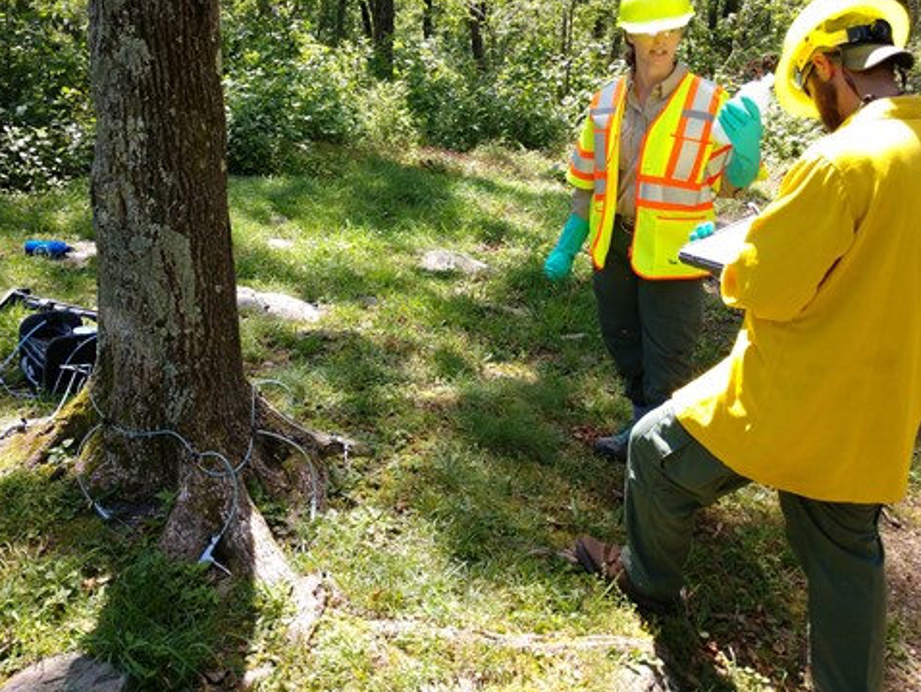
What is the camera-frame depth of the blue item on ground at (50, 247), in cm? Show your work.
Opposite edges: (23, 245), (72, 250)
True size across the line of sight ≈ 38.4 cm
Size in pixels = √((72 - 23)² + (250 - 245)²) = 49 px
Focal length ≈ 750 px
Depth = focal length × true size / size in pixels = 750 × 38.4 / 49 = 587.8 cm
